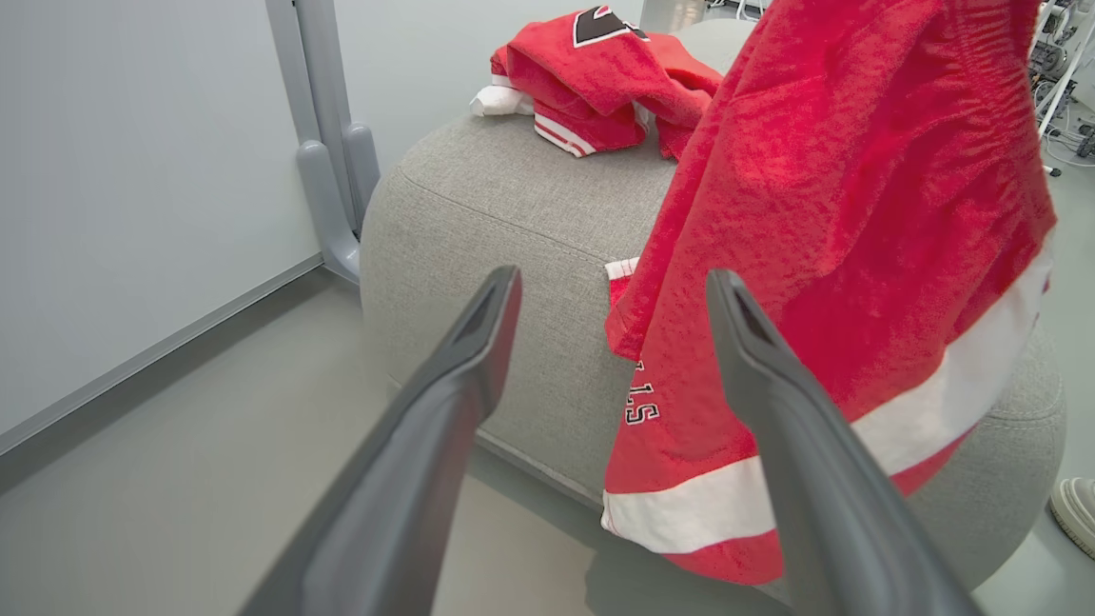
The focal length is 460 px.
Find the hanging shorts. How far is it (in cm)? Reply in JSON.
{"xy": [847, 245], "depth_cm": 18.2}
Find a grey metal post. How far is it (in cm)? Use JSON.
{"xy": [319, 101], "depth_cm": 59.0}
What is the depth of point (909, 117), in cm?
16.7
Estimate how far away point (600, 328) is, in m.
0.328
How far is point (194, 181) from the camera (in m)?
0.491
